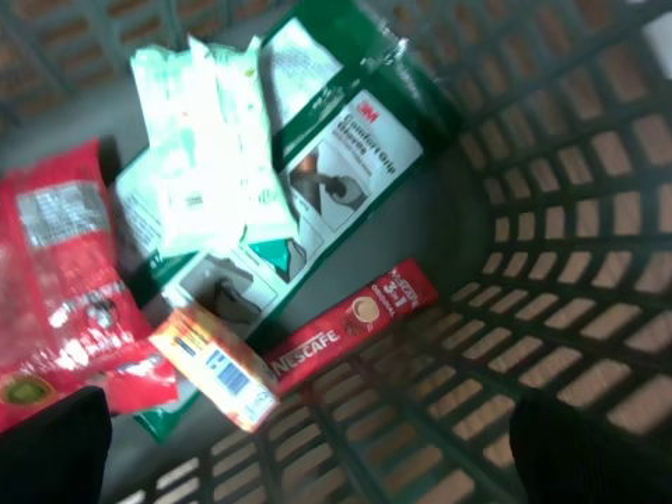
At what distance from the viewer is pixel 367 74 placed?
316 millimetres

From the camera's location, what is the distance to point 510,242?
1.022 feet

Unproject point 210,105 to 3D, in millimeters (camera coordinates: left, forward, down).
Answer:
(75, 267, -87)

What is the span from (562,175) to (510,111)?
49mm

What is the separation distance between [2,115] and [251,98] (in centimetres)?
13.4

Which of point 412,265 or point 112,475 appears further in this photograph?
point 412,265

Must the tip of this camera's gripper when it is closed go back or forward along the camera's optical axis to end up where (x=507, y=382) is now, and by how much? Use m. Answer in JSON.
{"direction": "forward", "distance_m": 0.101}

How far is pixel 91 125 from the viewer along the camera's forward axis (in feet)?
0.903

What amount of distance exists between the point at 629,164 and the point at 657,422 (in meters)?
0.135

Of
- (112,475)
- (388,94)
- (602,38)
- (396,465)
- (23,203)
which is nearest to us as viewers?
(396,465)

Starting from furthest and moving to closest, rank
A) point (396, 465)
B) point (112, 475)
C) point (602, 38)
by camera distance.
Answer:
point (112, 475)
point (602, 38)
point (396, 465)

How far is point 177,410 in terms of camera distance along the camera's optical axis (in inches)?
10.60

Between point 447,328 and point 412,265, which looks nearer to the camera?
point 447,328

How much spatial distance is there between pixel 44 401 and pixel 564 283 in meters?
0.286

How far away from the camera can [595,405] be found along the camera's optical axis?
0.161 m

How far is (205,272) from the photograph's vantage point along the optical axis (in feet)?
0.905

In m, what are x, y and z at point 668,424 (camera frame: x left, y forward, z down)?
(-0.100, 0.142, 0.052)

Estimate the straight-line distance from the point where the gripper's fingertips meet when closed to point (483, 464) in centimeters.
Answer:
9.7

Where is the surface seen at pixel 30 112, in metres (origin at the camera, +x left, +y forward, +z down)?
(0.169, 0.238, -0.077)

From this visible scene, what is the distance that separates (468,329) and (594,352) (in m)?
0.077

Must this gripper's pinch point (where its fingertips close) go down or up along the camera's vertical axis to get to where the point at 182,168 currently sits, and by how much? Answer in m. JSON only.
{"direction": "up", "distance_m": 0.083}

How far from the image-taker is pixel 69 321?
23.5 centimetres

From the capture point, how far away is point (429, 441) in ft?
0.603

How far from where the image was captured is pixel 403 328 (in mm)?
299

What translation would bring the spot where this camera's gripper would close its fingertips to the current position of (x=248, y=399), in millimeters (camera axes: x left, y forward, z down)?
(38, 135, 42)

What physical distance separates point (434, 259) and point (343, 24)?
17.6 cm

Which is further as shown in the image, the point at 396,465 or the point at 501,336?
the point at 501,336
